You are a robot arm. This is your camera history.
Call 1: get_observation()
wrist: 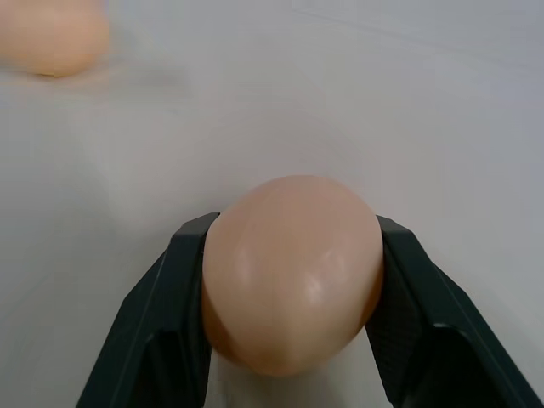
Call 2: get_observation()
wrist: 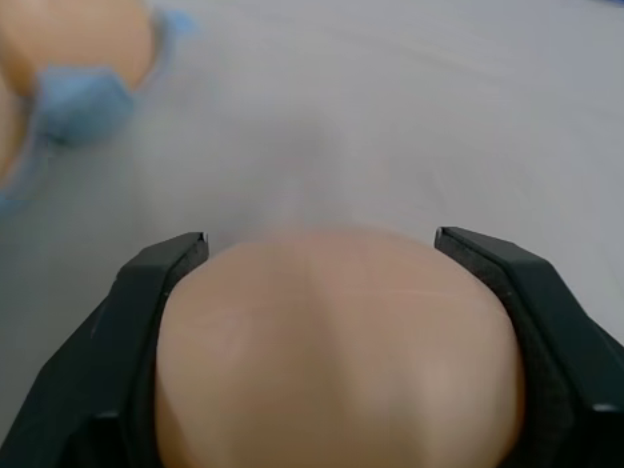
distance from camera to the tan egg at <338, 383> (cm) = 6
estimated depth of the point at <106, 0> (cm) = 14
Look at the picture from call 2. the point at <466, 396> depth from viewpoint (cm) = 6
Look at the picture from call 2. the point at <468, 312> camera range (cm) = 7
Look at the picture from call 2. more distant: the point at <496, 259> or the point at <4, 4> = point at <4, 4>
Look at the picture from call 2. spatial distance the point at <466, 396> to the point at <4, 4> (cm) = 15
